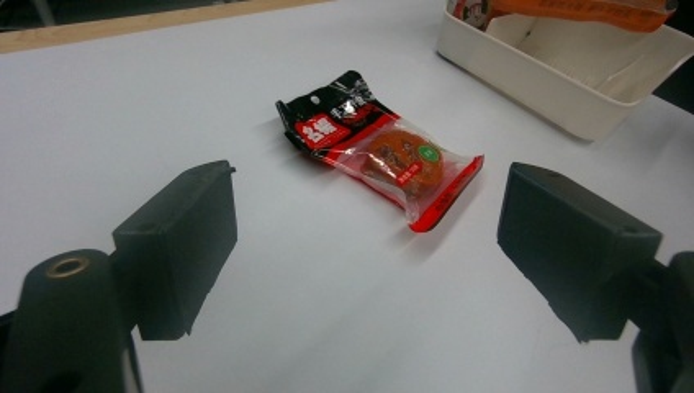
Operator: Guess how far the spot at (635, 194) is from the lens.
a. 17.2 cm
b. 32.8 cm
Robot: b
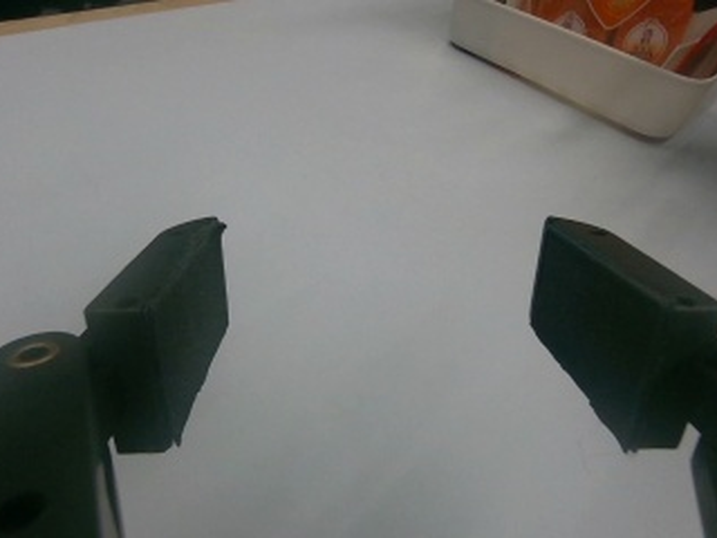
Operator: Guess how far the spot at (715, 178) is from the lens.
a. 77.2 cm
b. 35.2 cm
c. 169.3 cm
Robot: b
